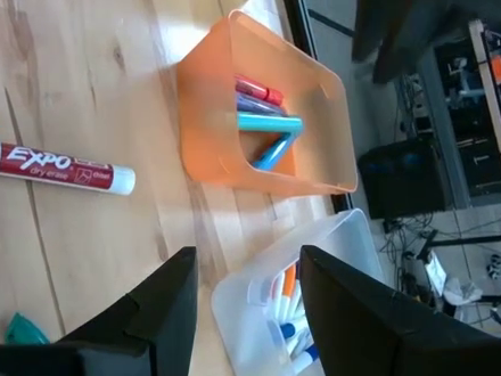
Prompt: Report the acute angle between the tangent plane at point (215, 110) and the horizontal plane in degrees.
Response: 83

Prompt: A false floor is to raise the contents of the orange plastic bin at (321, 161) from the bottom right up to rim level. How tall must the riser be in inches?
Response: 2.5

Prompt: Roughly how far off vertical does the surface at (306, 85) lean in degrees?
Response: 2

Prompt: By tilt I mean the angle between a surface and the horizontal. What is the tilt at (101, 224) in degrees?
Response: 0

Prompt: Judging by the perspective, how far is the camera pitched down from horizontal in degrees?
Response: 38

